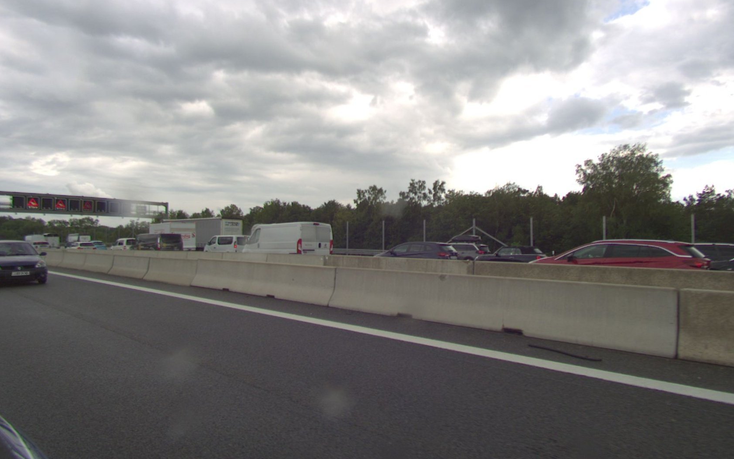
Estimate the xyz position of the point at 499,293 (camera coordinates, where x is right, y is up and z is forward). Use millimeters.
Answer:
(2042, -951, 6699)

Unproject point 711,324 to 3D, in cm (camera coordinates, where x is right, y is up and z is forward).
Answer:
(398, -107, 501)

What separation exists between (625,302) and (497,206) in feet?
220

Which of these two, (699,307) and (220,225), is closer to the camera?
(699,307)

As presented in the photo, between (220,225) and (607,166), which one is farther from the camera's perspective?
(607,166)

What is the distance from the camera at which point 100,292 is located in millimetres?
11589

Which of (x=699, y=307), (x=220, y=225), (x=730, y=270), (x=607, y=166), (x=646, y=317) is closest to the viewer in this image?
(x=699, y=307)

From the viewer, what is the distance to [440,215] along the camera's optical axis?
260 ft

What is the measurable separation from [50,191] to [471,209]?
65734 millimetres

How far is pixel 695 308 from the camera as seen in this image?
16.7 ft

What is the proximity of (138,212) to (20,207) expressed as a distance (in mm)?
16683

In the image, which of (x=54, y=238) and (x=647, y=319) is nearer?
(x=647, y=319)

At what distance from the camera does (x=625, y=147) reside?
57.1 meters

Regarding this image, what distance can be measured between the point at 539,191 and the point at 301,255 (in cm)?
6027

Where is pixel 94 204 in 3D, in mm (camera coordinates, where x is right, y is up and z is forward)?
(-45118, 3958, 72695)

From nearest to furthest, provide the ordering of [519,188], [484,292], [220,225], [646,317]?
[646,317] < [484,292] < [220,225] < [519,188]

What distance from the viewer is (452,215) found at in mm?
70135

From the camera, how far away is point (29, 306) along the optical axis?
9215mm

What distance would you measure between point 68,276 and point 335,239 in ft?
34.1

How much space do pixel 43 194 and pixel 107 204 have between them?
879cm

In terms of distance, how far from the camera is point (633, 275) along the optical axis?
927 cm

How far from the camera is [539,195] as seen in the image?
225 ft

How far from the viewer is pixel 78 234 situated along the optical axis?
65.5 meters
